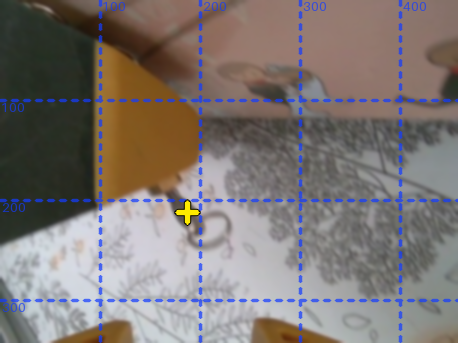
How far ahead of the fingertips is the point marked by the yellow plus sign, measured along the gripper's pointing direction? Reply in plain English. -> 9.7 cm forward.
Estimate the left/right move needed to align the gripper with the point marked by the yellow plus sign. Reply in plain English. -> It's 0.2 cm to the left.
